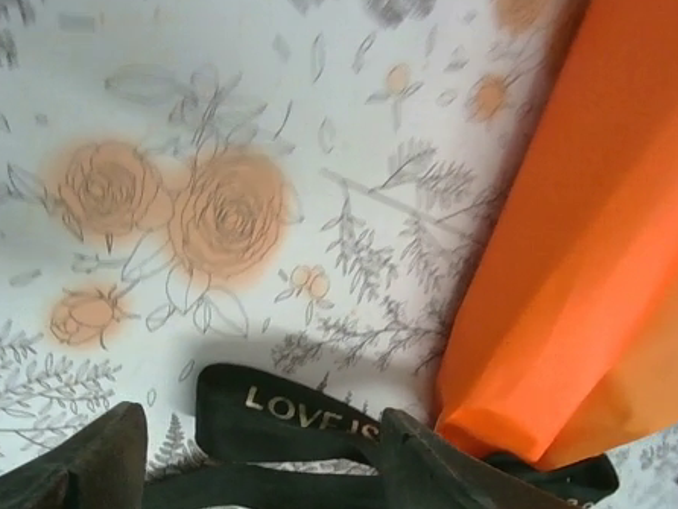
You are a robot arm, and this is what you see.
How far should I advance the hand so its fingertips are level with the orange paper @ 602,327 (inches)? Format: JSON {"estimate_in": 2.4}
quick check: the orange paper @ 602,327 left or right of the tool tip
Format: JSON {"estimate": "right"}
